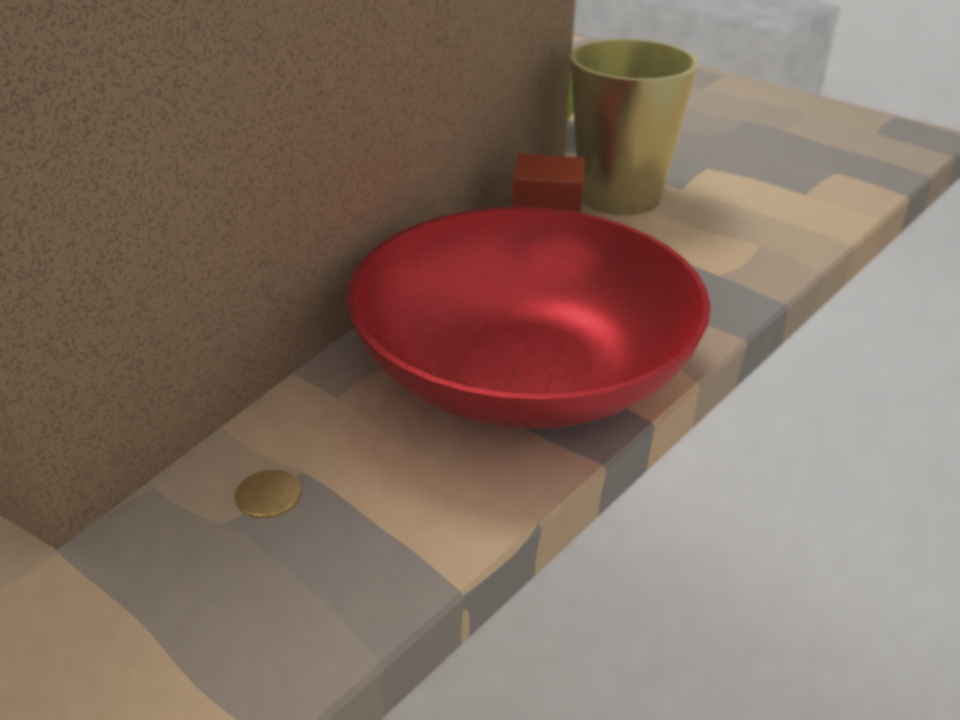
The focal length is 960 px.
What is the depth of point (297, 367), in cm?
44.6
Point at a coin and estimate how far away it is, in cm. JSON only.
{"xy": [268, 494], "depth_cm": 37.6}
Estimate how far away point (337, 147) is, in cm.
41.9
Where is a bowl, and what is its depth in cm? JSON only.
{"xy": [528, 314], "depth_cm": 48.0}
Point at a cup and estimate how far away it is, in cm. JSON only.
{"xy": [628, 119], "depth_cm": 53.5}
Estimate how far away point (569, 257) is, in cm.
48.9
